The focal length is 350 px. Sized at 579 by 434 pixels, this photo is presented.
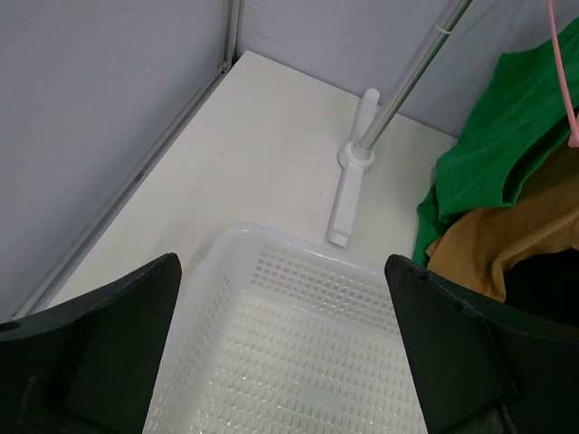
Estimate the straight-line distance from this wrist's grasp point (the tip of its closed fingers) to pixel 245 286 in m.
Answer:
0.31

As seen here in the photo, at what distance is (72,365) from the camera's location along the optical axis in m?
0.08

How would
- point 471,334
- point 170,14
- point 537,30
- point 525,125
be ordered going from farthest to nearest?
point 537,30
point 170,14
point 525,125
point 471,334

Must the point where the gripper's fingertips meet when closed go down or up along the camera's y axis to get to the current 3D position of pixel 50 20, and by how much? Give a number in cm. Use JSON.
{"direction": "up", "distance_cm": 19.7}

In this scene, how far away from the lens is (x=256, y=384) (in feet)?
1.32

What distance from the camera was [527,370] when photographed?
2.57 inches

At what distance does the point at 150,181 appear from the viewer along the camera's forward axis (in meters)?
0.51

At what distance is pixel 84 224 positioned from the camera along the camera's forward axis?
0.49m

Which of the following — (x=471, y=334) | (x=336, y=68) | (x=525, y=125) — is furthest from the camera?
(x=336, y=68)

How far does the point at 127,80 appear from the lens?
1.497 ft

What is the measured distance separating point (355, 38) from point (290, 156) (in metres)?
0.26

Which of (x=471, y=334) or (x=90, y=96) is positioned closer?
(x=471, y=334)

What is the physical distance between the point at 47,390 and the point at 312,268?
1.125ft

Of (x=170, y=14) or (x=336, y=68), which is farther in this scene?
(x=336, y=68)

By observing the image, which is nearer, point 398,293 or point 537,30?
point 398,293

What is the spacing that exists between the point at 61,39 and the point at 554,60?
1.930ft

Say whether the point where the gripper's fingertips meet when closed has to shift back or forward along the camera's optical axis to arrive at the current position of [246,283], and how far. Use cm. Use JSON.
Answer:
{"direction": "forward", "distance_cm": 29.5}

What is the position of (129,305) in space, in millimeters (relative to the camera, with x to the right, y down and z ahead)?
(-47, 25, 103)

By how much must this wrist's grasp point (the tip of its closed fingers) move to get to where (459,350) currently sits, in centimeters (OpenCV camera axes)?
(4.6, 1.5, -5.8)

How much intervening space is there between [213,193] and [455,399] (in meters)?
0.47

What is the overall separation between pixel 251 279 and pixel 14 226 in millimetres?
265

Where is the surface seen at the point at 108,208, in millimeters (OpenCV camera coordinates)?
(-272, -18, 522)

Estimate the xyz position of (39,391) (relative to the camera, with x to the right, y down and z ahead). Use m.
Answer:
(-0.048, 0.033, 0.066)

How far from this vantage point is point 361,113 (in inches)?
26.52

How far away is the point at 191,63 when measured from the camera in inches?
24.14

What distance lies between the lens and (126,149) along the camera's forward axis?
0.53 meters

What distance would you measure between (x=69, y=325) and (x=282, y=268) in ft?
1.12
